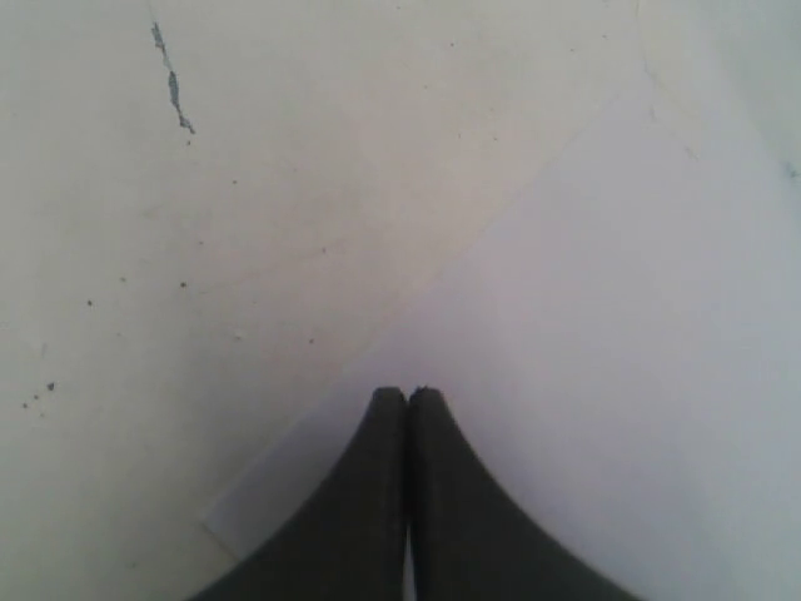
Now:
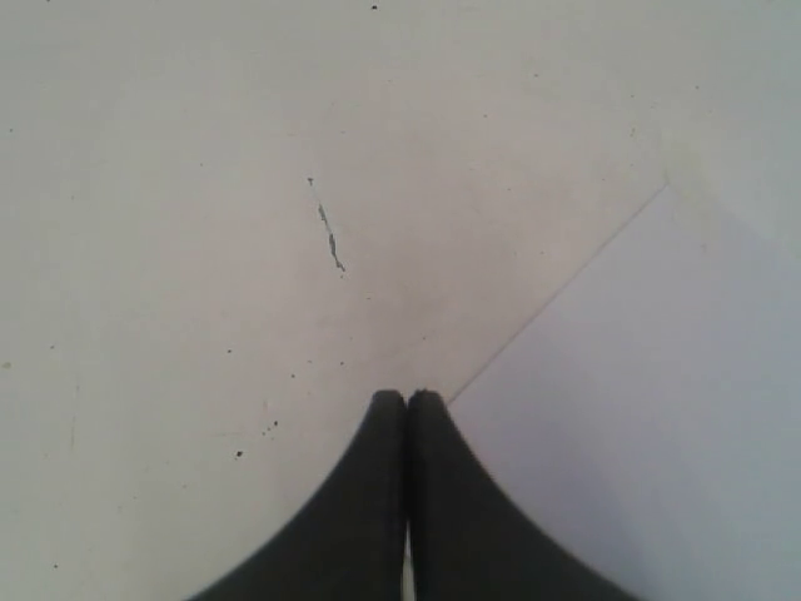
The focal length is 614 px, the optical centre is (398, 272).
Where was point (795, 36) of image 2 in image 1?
out of view
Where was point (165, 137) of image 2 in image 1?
out of view
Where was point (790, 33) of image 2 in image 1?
out of view
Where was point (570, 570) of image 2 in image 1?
on the gripper
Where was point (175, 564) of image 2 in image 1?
out of view
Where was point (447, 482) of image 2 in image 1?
on the gripper
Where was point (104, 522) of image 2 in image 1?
out of view
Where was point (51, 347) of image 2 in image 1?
out of view
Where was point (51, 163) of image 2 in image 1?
out of view
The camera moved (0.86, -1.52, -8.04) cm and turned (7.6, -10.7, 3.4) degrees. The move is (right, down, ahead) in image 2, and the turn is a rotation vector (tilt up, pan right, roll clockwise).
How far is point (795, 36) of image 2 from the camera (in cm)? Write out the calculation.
Same point in image 1: out of view, so can't triangulate
Depth by eye ≈ 35.4 cm
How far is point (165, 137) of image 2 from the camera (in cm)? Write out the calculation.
Same point in image 1: out of view, so can't triangulate
Depth by eye ≈ 23.5 cm
